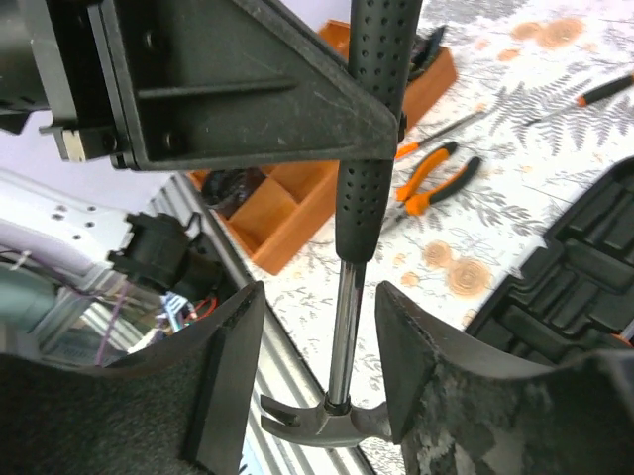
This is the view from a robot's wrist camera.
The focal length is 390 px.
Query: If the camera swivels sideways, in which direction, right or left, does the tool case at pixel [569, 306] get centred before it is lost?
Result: right
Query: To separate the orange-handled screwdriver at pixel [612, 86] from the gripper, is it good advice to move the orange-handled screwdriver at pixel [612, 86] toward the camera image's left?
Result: no
